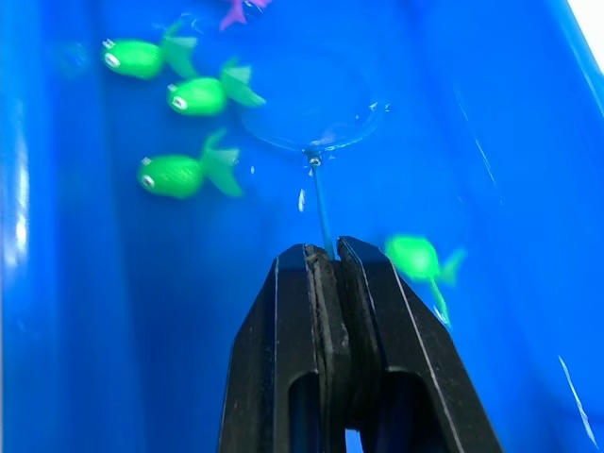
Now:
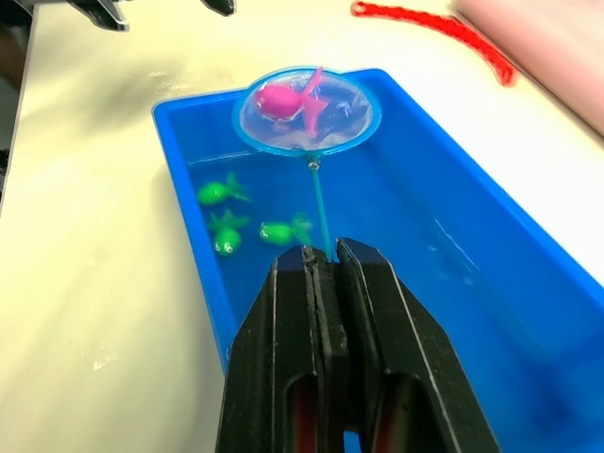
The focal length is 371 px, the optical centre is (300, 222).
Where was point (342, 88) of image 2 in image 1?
out of view
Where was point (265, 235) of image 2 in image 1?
[187, 98]
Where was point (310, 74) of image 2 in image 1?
out of view
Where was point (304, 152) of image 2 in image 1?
moved
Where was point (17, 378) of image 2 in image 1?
out of view
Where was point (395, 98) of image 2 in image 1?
out of view
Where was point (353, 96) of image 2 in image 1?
out of view
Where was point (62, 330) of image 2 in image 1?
out of view
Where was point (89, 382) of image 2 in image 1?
out of view
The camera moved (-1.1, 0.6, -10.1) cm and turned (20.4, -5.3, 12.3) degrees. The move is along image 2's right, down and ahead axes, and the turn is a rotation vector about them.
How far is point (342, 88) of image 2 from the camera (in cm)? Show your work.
Same point in image 1: out of view, so can't triangulate
Depth by eye ≈ 20.2 cm
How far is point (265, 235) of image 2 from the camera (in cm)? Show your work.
Same point in image 1: (187, 98)
Lens distortion: small
Without the rotation = (187, 98) rotated by (-20.4, 5.3, -12.3) degrees = (219, 256)
Shift in x = 219 - 265 = -46 px
Pixels from centre = 219 - 300 = -81 px
Depth = (focal length × move right - pixels from centre × move ahead) / shift = (371 × (-1.1) - (-81) × (-10.1)) / (-46) = (-408.1 - 818.1) / (-46) = -1226.2 / (-46) = 26.7 cm
